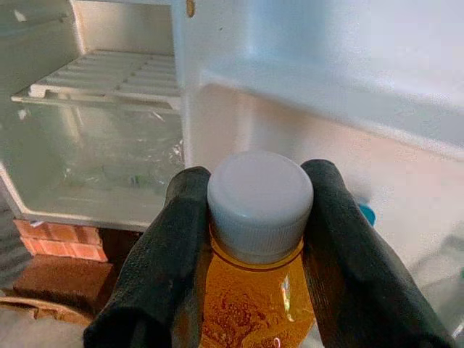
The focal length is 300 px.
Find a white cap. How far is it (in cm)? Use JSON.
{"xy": [259, 192], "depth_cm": 7.6}
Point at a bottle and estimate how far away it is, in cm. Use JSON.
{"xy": [257, 306], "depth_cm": 9.5}
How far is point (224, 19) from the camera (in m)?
0.241
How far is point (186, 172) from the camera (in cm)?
9.1
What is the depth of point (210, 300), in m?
0.094
